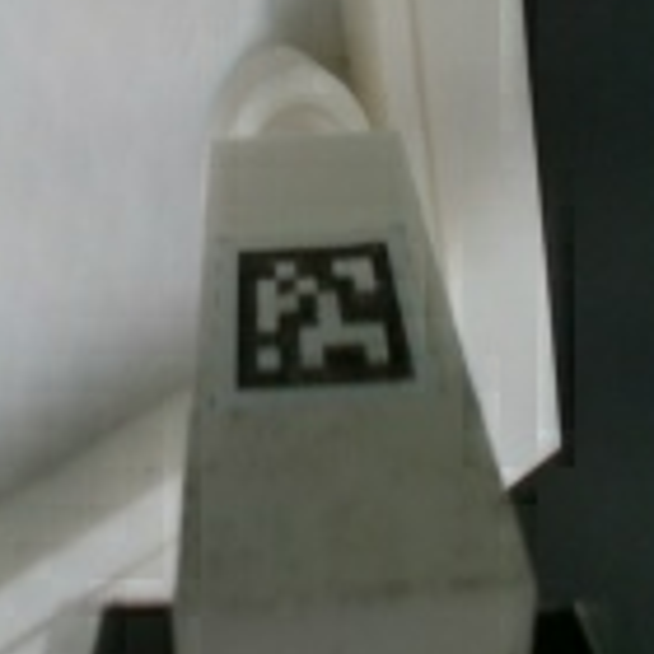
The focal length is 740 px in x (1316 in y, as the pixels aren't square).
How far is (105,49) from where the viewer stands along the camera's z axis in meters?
0.149

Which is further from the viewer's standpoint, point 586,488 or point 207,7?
point 586,488

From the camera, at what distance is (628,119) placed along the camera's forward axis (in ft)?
0.618

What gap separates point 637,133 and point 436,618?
14.8 centimetres

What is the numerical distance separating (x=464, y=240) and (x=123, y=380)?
75 millimetres

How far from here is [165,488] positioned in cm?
14.2

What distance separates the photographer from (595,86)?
184 mm

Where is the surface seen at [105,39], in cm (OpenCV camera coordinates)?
(-4.6, -3.3, 14.9)

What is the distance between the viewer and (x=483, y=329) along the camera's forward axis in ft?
0.504

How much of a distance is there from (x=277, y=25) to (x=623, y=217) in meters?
0.095

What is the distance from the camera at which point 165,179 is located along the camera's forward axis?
6.17 inches

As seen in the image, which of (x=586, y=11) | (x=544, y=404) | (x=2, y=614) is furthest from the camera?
(x=586, y=11)

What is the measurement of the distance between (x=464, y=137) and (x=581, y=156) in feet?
0.180

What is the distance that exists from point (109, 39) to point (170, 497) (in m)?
0.054

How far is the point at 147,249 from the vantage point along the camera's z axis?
0.518 feet

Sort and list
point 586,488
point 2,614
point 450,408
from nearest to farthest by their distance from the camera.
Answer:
1. point 450,408
2. point 2,614
3. point 586,488

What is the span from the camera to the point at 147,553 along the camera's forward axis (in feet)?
0.467

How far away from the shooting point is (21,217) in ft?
0.493

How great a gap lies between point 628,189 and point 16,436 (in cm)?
15.1

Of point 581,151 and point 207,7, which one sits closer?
point 207,7

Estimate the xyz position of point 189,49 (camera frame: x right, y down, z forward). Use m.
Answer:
(-0.029, -0.033, 0.154)

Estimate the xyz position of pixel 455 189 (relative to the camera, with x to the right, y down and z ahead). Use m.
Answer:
(0.025, -0.015, 0.147)

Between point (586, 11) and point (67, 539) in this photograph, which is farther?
point (586, 11)
